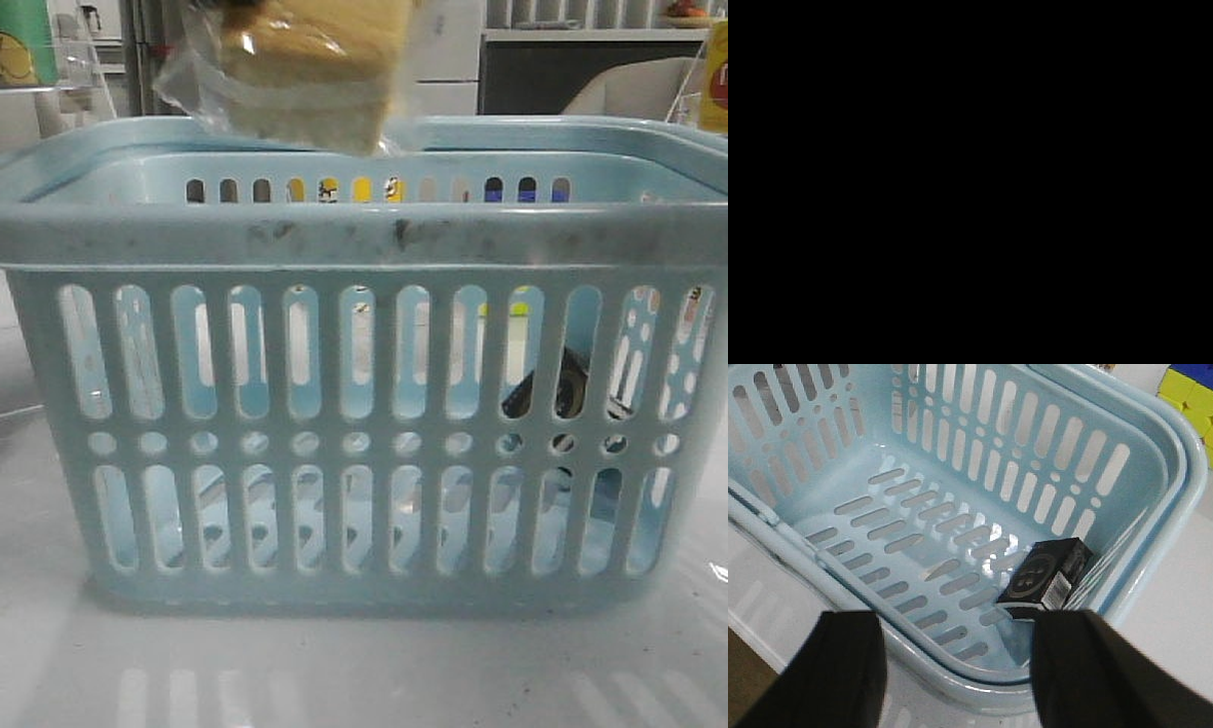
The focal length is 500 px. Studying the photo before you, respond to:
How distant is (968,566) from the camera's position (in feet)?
1.513

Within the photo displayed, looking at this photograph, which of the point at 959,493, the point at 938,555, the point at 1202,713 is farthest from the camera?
the point at 959,493

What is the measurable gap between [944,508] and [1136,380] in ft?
0.982

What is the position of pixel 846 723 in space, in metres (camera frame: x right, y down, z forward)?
(-0.019, 0.027, 0.079)

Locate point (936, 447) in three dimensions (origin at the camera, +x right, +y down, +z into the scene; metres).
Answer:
(-0.032, -0.095, 0.483)

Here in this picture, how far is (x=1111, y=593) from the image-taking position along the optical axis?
0.855 ft

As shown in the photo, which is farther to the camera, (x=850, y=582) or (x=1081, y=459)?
(x=1081, y=459)

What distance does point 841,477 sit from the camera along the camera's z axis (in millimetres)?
495

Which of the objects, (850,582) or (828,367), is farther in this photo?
(828,367)

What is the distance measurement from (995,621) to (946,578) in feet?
0.189

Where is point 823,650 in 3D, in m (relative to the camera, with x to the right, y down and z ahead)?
(-0.028, 0.020, 0.098)

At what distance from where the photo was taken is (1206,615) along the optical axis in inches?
18.27

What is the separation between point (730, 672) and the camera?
121.0 centimetres

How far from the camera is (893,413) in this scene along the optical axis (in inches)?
19.17

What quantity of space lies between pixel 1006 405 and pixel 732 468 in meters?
0.220

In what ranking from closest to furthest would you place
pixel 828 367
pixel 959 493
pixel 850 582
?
pixel 850 582
pixel 828 367
pixel 959 493

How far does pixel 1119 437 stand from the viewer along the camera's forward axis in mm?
345

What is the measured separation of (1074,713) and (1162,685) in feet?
0.049

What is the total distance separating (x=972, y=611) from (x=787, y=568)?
8.05 inches

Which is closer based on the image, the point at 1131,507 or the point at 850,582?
the point at 850,582

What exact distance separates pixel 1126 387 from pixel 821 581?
228mm

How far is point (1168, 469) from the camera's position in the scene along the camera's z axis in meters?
0.318

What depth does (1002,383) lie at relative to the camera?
14.80 inches
